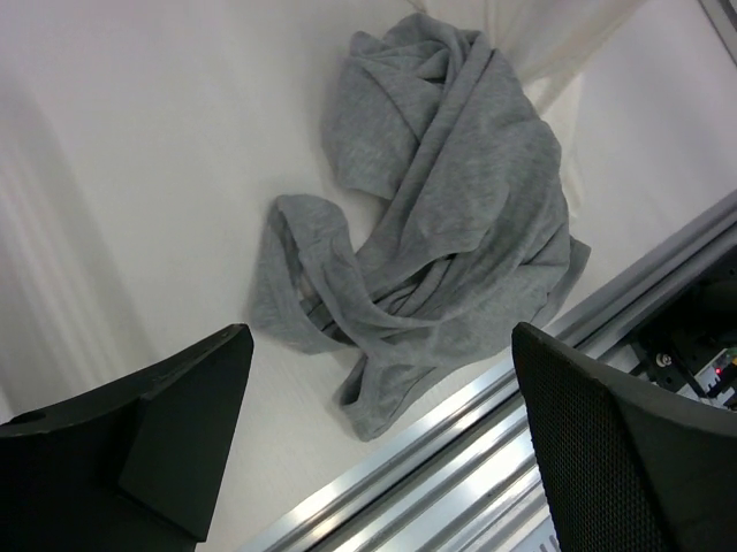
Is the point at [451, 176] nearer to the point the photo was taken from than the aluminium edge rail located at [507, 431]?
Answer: yes
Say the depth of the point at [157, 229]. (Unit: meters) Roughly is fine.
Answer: 0.32 m
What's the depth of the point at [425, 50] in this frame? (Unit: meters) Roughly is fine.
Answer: 0.34 m
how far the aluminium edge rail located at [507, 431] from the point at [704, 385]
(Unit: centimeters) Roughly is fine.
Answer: 22 cm
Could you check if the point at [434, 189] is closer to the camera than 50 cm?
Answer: yes
